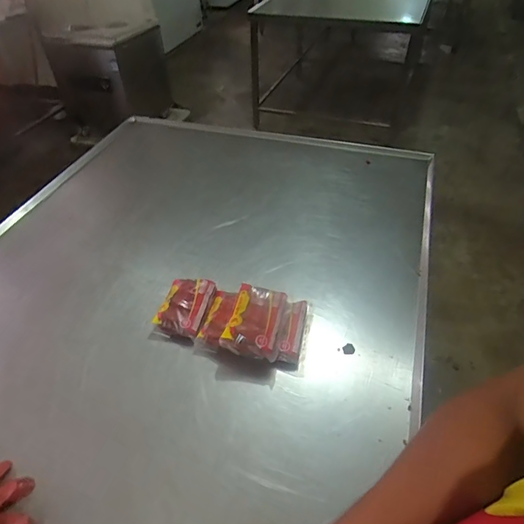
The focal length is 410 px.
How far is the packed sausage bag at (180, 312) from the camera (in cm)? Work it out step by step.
Opposite edges: (197, 278), (171, 335)
Physical span ≈ 13.2 cm
Span in pixels = √((197 − 171)² + (335 − 278)²) = 63 px
Depth = focal length × physical span ÷ span in pixels = 410 × 13.2 ÷ 63 = 85.9 cm
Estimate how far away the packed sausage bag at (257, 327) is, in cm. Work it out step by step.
Opposite edges: (263, 288), (245, 356)
Physical span ≈ 13.6 cm
Span in pixels = √((263 − 245)² + (356 − 288)²) = 70 px
Depth = focal length × physical span ÷ span in pixels = 410 × 13.6 ÷ 70 = 79.7 cm
